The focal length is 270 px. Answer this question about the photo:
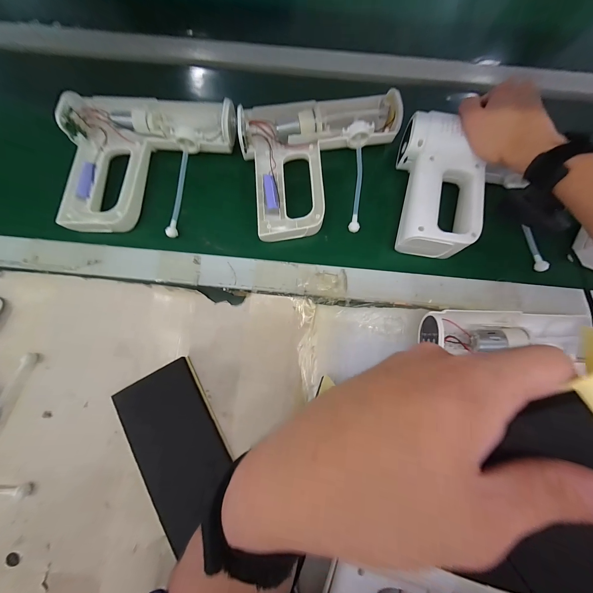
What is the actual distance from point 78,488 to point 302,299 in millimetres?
326

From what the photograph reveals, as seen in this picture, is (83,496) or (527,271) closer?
(83,496)

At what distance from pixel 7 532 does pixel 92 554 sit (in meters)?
0.090

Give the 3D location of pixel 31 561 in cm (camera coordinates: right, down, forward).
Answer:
(-27.9, 27.9, 28.7)

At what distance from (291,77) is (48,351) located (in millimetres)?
540

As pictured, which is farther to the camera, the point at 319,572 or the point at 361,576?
the point at 319,572

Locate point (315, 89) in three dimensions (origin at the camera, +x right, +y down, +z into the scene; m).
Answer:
(0.033, -0.359, 0.473)

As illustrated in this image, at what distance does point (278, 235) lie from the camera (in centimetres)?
34.9

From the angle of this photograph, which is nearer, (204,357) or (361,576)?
(361,576)

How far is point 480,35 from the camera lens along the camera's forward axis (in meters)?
0.695

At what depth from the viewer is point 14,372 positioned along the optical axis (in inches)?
12.79

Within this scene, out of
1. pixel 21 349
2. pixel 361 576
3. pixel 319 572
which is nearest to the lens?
pixel 361 576

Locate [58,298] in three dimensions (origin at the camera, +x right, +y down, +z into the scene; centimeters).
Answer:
(-30.1, 0.2, 34.5)

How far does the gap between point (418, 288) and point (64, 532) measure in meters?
0.485

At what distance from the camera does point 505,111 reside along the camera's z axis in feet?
1.003

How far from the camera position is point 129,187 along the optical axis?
35.3 cm

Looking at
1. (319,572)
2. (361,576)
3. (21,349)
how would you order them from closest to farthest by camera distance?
(361,576)
(319,572)
(21,349)

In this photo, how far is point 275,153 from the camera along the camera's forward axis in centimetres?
36.2

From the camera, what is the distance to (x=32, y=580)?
283 mm

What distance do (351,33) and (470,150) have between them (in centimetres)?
66.7

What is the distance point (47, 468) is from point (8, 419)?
74mm

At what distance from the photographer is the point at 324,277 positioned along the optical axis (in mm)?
347

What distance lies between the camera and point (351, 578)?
240 millimetres
